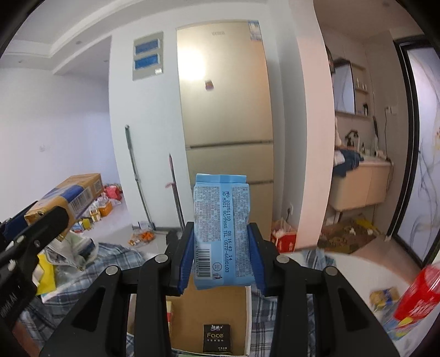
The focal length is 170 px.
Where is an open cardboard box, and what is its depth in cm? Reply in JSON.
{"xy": [211, 315], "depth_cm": 26.4}
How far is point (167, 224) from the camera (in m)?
1.786
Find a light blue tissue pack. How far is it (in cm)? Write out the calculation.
Location: (221, 228)
Edge pixels: (194, 231), (247, 229)
Apparent size = sqrt((247 - 194)^2 + (231 - 229)^2) = 53 px
Actual size ≈ 3.5 cm
Depth = focal length * actual size / apparent size = 170 * 3.5 / 53 = 11.2 cm
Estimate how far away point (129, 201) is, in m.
1.708
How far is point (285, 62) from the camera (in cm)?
105.3
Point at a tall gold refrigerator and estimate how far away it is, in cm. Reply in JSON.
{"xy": [225, 118], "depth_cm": 90.5}
